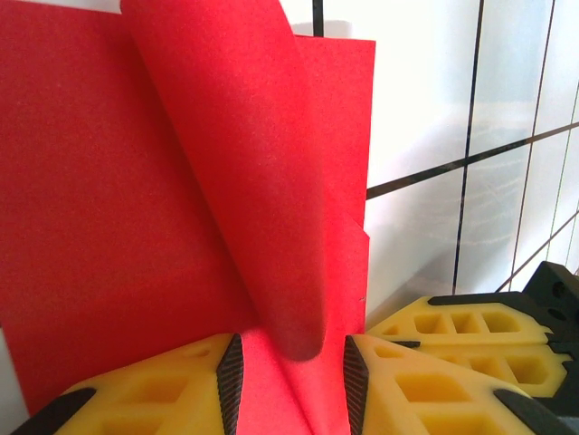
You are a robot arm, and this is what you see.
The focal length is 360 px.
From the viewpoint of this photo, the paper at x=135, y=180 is 70mm away.
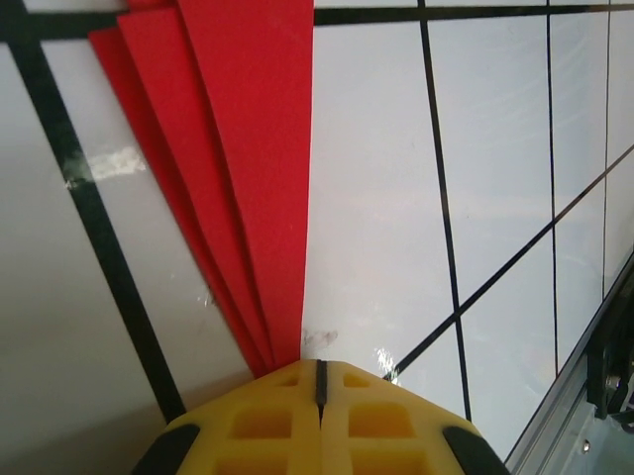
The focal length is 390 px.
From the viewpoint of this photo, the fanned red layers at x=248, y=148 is 75mm away.
